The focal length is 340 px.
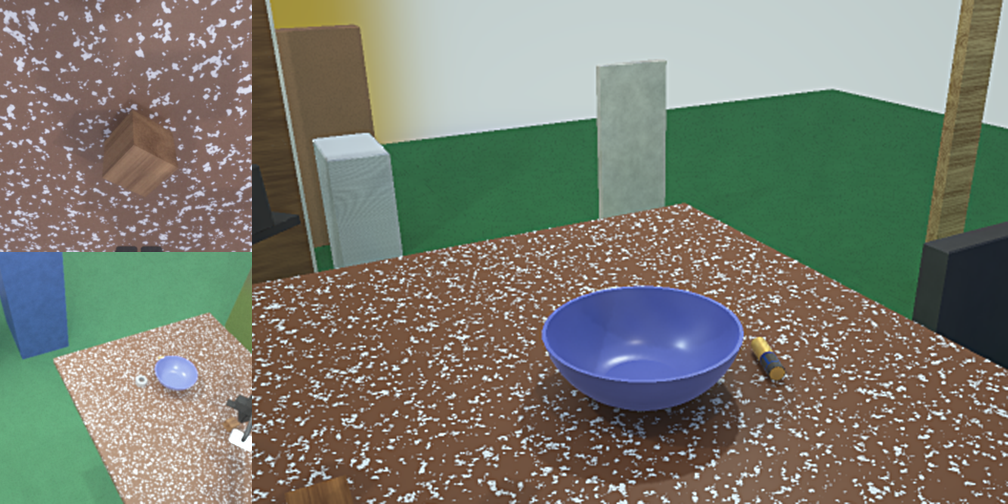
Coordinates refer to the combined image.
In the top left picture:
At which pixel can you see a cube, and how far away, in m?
(139, 154), 0.202 m

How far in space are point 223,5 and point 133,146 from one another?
92mm

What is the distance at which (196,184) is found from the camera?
0.890 feet

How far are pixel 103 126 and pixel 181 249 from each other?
0.571 feet

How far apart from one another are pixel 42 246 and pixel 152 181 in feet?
0.555

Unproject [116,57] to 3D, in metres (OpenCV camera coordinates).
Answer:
(-0.006, -0.040, 0.199)

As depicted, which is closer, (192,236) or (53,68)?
(53,68)

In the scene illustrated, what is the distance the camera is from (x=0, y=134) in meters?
0.236

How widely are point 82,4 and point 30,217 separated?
0.197 metres

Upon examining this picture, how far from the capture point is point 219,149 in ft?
0.809

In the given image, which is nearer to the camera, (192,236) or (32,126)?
(32,126)

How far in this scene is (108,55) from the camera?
0.649 feet

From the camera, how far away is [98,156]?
250 millimetres

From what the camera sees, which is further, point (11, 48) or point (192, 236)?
point (192, 236)

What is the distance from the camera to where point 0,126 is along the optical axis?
0.761 feet

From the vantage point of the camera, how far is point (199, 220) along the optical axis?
11.92 inches

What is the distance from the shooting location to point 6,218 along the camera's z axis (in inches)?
11.76

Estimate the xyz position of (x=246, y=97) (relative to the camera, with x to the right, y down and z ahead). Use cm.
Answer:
(7.8, -1.9, 21.7)
